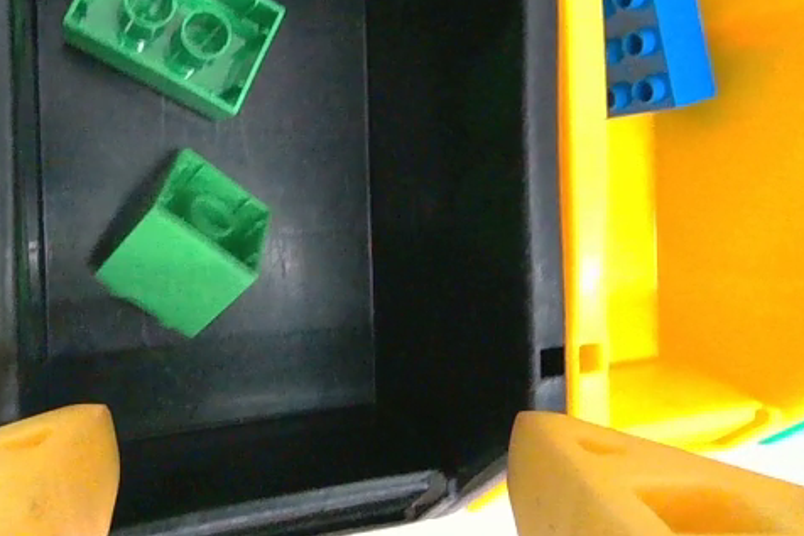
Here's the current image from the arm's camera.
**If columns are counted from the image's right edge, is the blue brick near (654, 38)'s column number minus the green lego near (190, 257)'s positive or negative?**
negative

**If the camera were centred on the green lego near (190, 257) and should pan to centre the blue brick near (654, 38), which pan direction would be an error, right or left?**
left

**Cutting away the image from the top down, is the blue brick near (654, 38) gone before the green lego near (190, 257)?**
yes

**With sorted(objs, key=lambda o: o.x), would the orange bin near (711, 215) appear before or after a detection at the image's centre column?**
after

